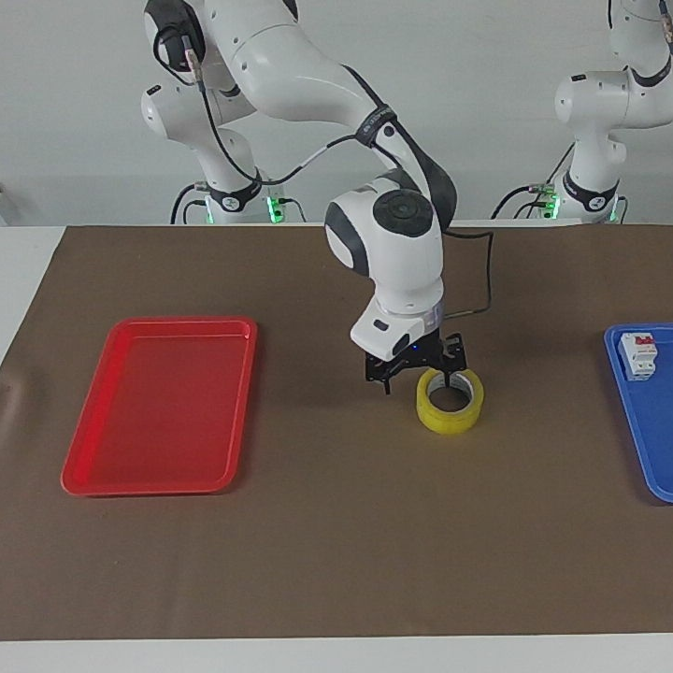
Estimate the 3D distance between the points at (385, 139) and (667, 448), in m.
0.662
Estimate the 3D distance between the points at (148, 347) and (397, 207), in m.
0.638
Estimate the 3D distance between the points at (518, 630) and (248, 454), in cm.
48.3
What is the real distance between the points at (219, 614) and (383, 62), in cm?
141.7
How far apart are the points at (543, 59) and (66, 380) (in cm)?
142.7
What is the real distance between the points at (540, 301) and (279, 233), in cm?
56.5
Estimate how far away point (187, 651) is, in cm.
76.7
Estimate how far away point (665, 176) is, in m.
1.962
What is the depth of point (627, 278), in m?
1.163
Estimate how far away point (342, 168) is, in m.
1.886
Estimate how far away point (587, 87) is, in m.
1.107
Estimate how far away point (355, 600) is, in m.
0.805
